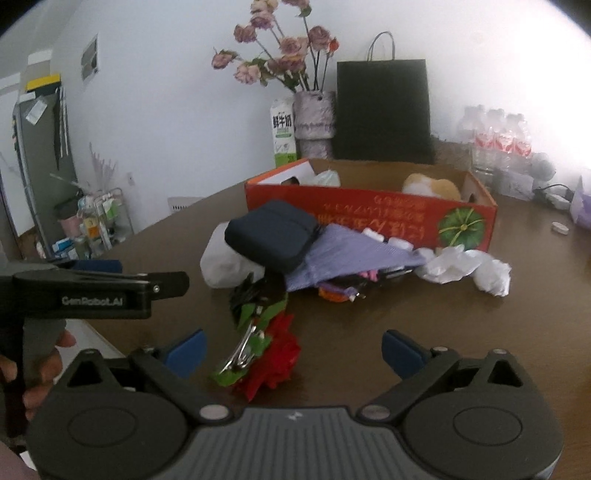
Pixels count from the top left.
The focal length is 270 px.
Q: What's the z-distance of the fabric bloom near [273, 358] from the camera?
[A] 16.9 cm [B] 27.1 cm
A: A
Q: Please tell me the depth of the spot at pixel [306, 360] as seen from the camera.
[A] 19.6 cm [B] 10.2 cm [C] 5.3 cm [D] 2.8 cm
A: A
Q: Is the spot at pixel [223, 37] more than 50 cm from where the picture was taken?
[A] Yes [B] No
A: A
Q: Out of the spot at pixel [230, 132] and the dark pouch near [273, 238], which one is the farther away?
[A] the dark pouch near [273, 238] [B] the spot at pixel [230, 132]
A: B
Q: Please compute the straight-line distance between the dark pouch near [273, 238] and the lilac cloth near [355, 259].
[A] 4.8 cm [B] 7.9 cm [C] 2.9 cm [D] 12.9 cm
A: B
Q: Figure out whether the lilac cloth near [355, 259] or the orange cardboard box near [373, 218] is nearer the camera.
[A] the lilac cloth [B] the orange cardboard box
A: A
Q: whether the spot at pixel [440, 362] is farther from the viewer than the plush toy near [432, 187]
[A] Yes [B] No
A: B
Q: Where along the depth axis is the white wads near [469, 268], counting from the camera?
[A] 7.4 cm [B] 13.1 cm [C] 23.0 cm
A: C
